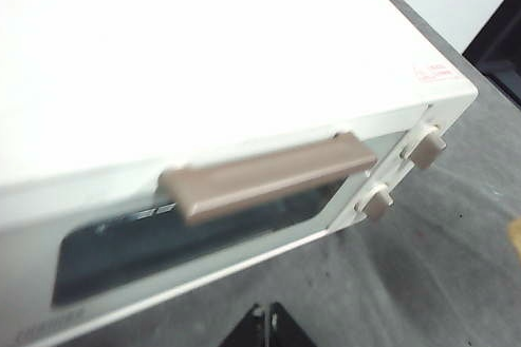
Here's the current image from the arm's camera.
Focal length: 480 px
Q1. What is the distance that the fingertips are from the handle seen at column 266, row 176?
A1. ~13.0 cm.

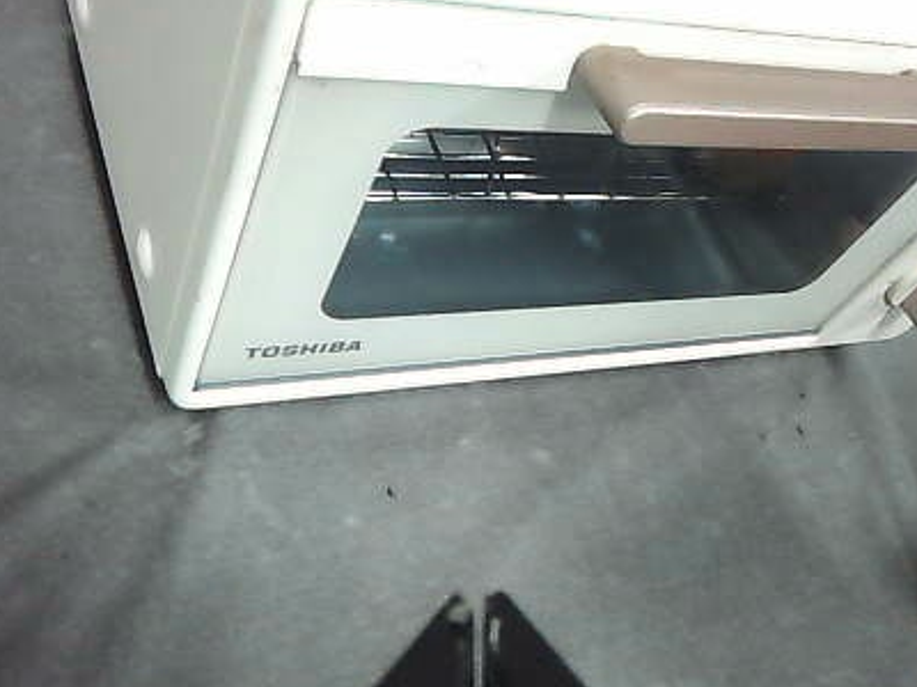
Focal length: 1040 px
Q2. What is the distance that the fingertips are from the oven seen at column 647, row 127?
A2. ~17.0 cm.

